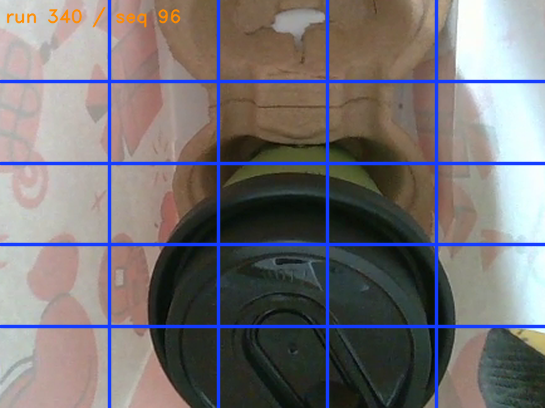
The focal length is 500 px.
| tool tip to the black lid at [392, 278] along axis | 2.8 cm |
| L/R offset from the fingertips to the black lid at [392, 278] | right: 3.8 cm |
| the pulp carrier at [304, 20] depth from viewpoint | 22.0 cm |
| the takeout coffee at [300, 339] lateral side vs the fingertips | right |
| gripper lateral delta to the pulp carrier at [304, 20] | right: 3.1 cm |
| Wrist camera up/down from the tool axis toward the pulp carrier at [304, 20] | up |
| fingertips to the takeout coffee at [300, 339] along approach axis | 3.0 cm |
